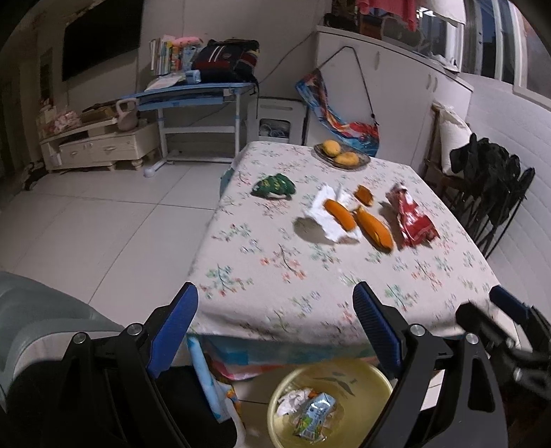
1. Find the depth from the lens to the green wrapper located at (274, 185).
Approx. 35.4 cm.
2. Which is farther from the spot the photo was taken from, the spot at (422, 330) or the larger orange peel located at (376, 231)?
The larger orange peel located at (376, 231).
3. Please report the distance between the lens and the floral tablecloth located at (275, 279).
Approx. 23.0 cm.
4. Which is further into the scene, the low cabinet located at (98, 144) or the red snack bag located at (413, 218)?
The low cabinet.
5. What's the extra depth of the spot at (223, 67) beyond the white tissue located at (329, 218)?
Approx. 55.2 cm.
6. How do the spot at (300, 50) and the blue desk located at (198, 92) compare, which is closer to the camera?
The blue desk located at (198, 92).
